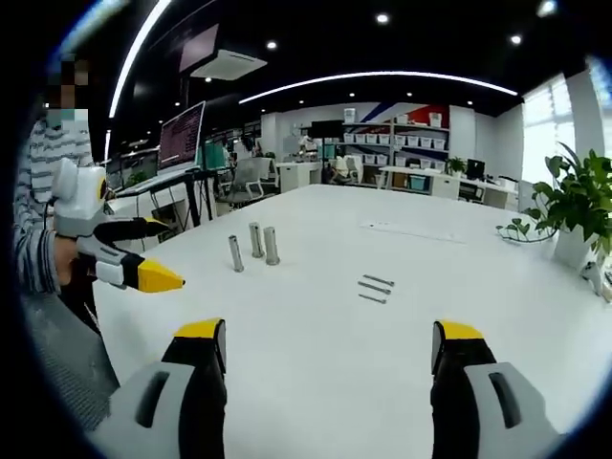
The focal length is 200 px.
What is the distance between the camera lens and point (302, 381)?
151 millimetres

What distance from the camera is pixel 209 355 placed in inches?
3.61

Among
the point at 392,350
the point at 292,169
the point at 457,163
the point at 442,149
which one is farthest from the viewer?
the point at 442,149

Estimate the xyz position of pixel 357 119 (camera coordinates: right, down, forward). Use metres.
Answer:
(1.125, -3.326, 5.102)

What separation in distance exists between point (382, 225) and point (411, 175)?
4.547 m

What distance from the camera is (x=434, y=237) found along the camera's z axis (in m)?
0.447

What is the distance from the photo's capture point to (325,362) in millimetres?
171

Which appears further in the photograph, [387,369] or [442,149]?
[442,149]

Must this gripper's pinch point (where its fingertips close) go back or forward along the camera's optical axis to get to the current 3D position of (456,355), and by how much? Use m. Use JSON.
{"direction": "back", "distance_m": 0.044}

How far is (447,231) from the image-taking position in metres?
0.482

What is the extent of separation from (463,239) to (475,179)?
3.295m

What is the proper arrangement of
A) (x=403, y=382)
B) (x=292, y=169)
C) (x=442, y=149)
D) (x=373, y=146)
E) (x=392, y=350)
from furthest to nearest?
(x=373, y=146) → (x=442, y=149) → (x=292, y=169) → (x=392, y=350) → (x=403, y=382)

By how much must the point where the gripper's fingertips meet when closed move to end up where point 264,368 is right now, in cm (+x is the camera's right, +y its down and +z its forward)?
(-5.7, 7.0, 3.7)

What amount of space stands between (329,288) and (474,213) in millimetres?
762

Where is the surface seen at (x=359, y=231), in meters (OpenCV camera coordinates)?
(0.100, -0.006, 0.488)

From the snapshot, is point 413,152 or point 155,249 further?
point 413,152

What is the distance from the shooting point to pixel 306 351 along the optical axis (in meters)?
0.185

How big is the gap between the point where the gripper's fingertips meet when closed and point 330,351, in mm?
84

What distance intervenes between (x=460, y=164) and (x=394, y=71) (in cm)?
225.6

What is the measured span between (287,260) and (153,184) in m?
0.459

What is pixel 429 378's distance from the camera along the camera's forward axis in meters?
0.137

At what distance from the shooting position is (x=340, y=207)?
0.706 m

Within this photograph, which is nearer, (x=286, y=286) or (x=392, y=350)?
(x=392, y=350)

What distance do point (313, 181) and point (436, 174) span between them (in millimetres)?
2397

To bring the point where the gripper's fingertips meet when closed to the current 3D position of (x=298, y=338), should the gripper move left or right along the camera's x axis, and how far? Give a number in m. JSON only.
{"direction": "left", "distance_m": 0.025}

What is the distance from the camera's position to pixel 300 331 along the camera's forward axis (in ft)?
0.695

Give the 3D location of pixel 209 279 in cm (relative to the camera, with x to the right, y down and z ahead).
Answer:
(-18.3, 7.7, 30.2)
